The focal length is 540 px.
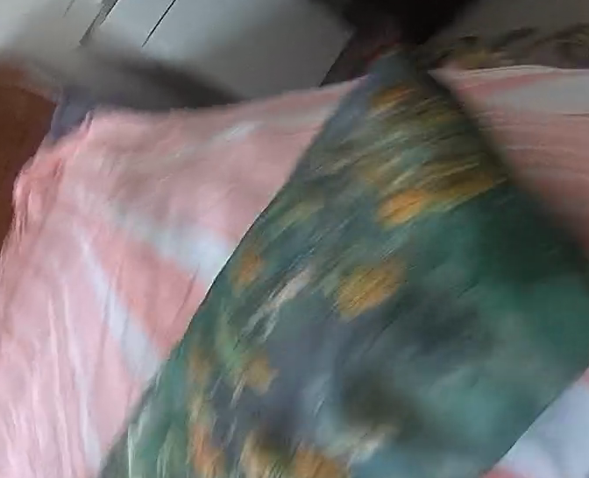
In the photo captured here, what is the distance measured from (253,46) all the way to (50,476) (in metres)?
1.374

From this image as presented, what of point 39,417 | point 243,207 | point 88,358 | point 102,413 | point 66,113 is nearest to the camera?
point 243,207

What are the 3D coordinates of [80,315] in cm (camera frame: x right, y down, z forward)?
(-29.6, 9.1, 69.3)

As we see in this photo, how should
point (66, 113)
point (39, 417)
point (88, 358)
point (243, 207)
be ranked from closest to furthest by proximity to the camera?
point (243, 207), point (88, 358), point (39, 417), point (66, 113)

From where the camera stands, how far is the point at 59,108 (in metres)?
1.690

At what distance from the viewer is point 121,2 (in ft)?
4.728

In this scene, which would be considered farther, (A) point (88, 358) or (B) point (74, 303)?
(B) point (74, 303)

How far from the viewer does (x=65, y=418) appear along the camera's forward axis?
23.17 inches

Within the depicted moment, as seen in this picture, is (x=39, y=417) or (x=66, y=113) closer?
(x=39, y=417)

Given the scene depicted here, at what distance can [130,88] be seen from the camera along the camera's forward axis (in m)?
1.917

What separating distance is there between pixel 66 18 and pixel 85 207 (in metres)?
0.920

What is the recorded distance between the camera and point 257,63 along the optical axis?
1628 millimetres

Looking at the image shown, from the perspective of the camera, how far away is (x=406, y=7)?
1437mm

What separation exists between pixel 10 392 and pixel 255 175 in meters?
1.278

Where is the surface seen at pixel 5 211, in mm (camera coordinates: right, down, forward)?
(-992, -141, 1663)

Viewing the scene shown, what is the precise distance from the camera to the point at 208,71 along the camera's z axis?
1.583 metres

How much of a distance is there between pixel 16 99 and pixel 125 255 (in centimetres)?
148.7

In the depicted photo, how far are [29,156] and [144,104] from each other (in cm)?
45.9

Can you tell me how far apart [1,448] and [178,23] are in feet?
4.212

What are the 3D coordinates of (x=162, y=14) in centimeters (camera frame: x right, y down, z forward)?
(-41.5, -68.5, 149.9)

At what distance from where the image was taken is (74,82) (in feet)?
5.949

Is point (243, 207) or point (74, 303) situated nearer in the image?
point (243, 207)

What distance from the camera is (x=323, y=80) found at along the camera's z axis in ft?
5.598
